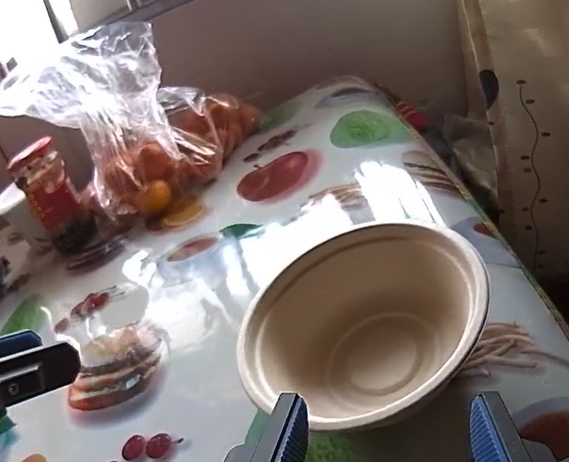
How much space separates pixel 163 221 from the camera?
1.613ft

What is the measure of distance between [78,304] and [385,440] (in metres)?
0.34

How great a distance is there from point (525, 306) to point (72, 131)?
75.3 cm

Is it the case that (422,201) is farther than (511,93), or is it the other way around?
(511,93)

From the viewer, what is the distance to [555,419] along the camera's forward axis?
172 millimetres

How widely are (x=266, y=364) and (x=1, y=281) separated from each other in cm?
49.7

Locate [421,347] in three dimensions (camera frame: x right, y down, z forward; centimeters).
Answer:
(7.3, 6.2, 23.1)

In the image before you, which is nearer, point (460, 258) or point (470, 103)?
point (460, 258)

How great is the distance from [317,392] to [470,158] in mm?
517

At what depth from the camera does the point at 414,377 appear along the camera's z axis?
0.724 feet

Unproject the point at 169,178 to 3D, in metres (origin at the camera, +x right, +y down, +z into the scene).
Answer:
(-0.130, -0.059, 0.497)

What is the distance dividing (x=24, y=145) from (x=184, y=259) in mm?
550

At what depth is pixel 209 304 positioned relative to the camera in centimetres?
34.6

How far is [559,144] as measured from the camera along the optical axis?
404 millimetres

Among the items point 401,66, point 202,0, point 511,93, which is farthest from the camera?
point 401,66

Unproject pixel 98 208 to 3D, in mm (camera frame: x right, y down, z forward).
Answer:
(-237, -33, 543)

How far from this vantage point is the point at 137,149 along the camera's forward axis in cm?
49.8

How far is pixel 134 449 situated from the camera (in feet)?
0.85

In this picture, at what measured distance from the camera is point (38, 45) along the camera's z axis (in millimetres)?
667

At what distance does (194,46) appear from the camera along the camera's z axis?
0.65 meters

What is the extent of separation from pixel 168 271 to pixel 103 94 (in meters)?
0.27

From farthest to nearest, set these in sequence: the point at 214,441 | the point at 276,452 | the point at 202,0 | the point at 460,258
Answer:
the point at 202,0 > the point at 214,441 > the point at 460,258 > the point at 276,452

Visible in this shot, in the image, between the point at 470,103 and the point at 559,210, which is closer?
the point at 559,210
